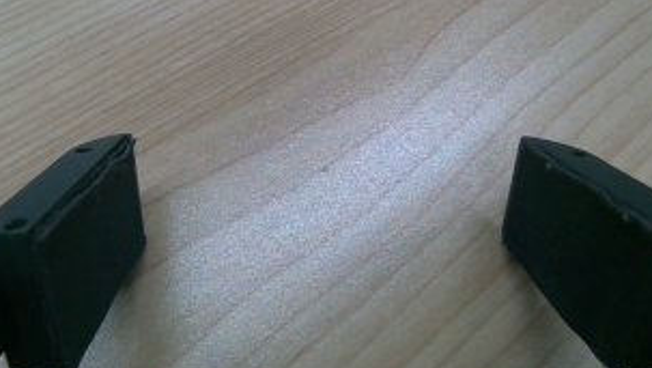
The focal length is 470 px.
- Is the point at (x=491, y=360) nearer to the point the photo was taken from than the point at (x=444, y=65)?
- Yes.
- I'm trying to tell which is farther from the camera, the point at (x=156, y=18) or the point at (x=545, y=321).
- The point at (x=156, y=18).
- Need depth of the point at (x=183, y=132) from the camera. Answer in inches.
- 4.3 inches.
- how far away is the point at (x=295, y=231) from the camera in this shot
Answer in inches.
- 4.0 inches.
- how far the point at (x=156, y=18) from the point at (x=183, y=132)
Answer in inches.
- 1.5 inches.
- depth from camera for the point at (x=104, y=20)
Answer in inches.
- 4.7 inches.
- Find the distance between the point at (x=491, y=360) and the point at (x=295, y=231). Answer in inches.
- 1.8 inches.
